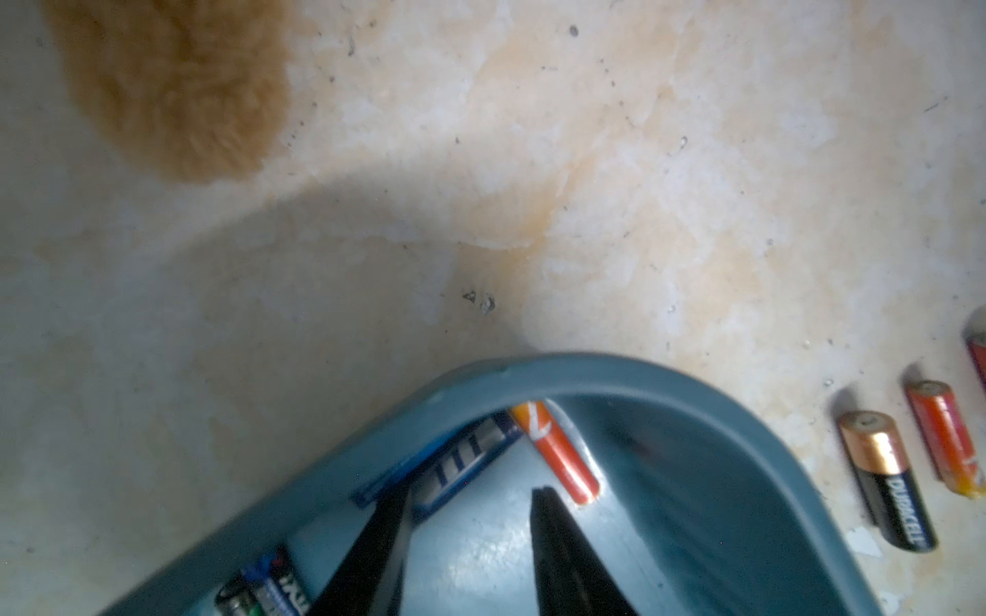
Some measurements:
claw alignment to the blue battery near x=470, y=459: left by 3 millimeters / up by 2 millimeters
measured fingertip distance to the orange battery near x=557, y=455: 29 millimeters
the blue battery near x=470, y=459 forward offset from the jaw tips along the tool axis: 12 millimeters
